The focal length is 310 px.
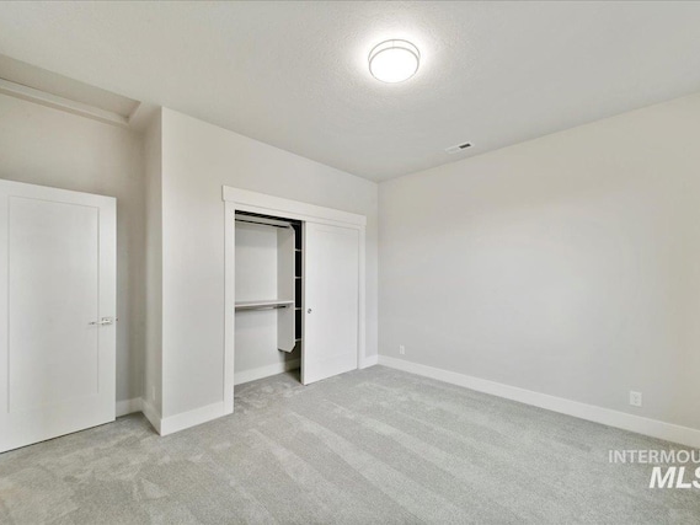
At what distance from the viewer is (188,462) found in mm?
2362

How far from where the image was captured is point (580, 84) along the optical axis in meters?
2.32

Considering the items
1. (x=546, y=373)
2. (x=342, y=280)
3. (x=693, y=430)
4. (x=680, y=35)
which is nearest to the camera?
(x=680, y=35)

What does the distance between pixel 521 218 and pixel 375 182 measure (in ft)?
7.50

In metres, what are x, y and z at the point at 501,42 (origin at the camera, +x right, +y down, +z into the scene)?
(0.96, -1.39, 1.93)

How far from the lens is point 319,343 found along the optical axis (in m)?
4.14

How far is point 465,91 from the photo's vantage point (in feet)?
8.08

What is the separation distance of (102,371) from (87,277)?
0.87m

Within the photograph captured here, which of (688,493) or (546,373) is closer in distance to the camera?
(688,493)

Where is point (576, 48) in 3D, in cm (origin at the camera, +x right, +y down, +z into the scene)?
(148, -139, 196)

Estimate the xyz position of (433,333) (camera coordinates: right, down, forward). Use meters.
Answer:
(1.14, 0.96, 4.16)

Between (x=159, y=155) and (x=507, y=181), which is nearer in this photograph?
(x=159, y=155)

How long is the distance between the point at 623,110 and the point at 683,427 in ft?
8.93

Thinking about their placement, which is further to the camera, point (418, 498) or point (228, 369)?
point (228, 369)

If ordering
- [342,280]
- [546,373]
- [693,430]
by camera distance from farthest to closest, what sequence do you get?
[342,280] → [546,373] → [693,430]

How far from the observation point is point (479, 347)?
3700mm

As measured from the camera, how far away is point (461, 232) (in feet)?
12.8

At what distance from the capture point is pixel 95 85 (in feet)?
8.47

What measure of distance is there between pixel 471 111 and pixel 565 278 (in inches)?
74.4

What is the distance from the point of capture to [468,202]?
3.86 meters

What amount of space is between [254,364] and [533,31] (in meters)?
4.32

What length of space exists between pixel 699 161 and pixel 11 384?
18.8 feet

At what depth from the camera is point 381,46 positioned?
1.99 metres
